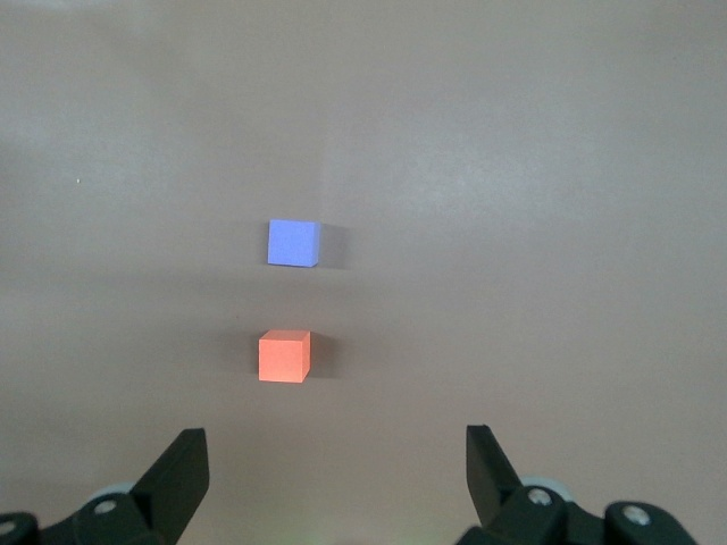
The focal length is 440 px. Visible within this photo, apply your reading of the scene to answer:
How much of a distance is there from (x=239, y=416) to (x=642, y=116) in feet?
2.42

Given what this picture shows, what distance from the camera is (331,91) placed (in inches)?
24.55

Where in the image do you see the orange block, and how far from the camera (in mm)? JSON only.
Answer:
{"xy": [284, 355], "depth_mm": 613}

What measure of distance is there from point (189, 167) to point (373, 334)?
37.1 cm

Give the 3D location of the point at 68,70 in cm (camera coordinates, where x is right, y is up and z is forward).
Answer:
(-44.1, 30.1, 64.4)

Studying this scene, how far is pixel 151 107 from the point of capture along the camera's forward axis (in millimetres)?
643

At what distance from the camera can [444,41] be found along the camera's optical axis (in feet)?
1.99

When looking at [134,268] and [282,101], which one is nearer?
[282,101]

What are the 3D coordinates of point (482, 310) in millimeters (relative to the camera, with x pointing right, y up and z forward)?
(171, -54, 650)

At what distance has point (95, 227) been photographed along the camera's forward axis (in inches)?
26.49

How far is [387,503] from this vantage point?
699 millimetres

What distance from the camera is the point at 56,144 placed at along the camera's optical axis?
660mm

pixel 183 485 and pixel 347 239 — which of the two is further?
pixel 347 239

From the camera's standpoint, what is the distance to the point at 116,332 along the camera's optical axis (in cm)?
69.3

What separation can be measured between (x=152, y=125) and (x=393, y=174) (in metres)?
0.36

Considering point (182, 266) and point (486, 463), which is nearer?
point (486, 463)

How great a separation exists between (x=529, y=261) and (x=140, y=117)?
0.61 m

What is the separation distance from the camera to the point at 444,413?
0.67 meters
